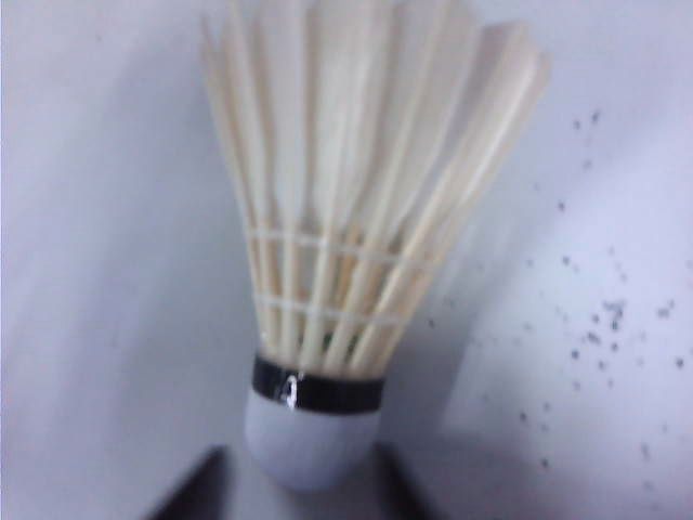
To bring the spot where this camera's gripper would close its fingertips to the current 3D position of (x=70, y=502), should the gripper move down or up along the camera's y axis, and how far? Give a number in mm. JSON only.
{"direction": "down", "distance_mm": 20}

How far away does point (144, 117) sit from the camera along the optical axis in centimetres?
13.9

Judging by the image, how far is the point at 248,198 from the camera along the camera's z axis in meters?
0.124

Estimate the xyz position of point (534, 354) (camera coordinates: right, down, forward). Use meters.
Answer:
(0.040, 0.021, 0.108)

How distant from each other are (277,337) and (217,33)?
9.1 cm

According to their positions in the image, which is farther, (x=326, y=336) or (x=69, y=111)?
(x=69, y=111)

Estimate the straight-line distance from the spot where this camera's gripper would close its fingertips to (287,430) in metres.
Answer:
0.013

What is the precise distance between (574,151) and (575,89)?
1.7cm

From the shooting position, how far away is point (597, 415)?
104 mm

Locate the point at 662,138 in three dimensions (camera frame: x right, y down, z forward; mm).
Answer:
(72, -28, 116)

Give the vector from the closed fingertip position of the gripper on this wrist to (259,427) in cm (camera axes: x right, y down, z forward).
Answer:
(-1.2, 0.1, 1.5)

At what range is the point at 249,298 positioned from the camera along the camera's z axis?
0.121 m

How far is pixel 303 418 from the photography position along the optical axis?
0.349ft

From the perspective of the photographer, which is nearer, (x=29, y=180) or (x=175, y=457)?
(x=175, y=457)

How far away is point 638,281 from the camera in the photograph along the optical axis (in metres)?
0.109

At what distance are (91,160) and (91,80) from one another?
2.6 cm

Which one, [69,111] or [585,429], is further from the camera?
[69,111]

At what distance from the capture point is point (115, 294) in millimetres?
127

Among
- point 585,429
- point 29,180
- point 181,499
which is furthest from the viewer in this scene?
point 29,180

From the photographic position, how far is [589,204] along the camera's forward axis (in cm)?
11.5

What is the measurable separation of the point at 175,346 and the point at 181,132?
58mm

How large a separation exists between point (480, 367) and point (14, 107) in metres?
0.151

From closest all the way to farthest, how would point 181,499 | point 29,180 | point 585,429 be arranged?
point 181,499 < point 585,429 < point 29,180

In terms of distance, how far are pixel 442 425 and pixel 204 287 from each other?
2.60 inches

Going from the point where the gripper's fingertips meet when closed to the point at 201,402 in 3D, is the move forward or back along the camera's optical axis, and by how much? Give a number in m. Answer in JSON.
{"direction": "forward", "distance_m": 0.021}

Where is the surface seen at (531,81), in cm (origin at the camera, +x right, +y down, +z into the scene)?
(4.5, -4.4, 12.4)

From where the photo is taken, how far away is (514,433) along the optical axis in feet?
0.345
